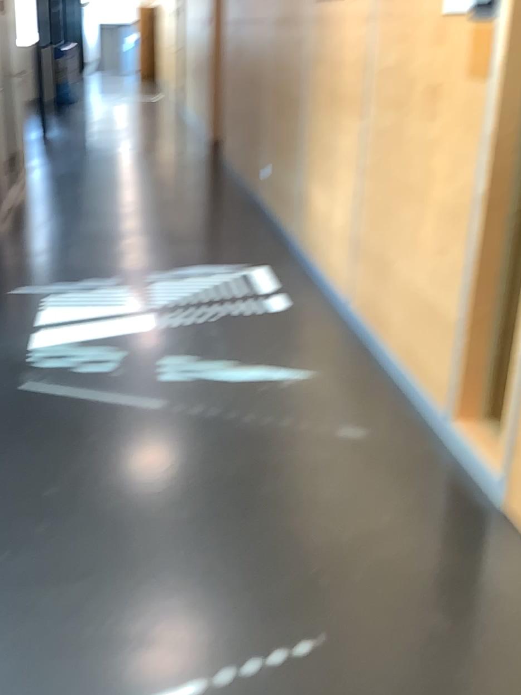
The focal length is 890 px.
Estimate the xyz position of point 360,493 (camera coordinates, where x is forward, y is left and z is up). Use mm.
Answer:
(3112, -347, -506)

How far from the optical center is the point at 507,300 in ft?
11.2

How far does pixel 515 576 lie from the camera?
8.87ft

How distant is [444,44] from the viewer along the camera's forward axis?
12.3 feet

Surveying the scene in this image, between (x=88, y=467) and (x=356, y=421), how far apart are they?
1.13 metres

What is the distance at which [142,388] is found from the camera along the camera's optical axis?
3.87m

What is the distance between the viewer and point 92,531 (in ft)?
9.21

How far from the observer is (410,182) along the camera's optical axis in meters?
4.02

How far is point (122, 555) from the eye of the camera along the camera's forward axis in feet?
8.82

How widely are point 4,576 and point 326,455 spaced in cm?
131

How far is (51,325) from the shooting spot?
4682 mm

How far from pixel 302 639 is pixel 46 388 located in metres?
1.90

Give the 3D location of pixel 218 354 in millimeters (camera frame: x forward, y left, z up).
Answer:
(4345, 206, -36)

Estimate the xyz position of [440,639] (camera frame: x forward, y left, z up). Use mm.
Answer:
(2391, -480, -780)

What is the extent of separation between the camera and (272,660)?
2268 millimetres
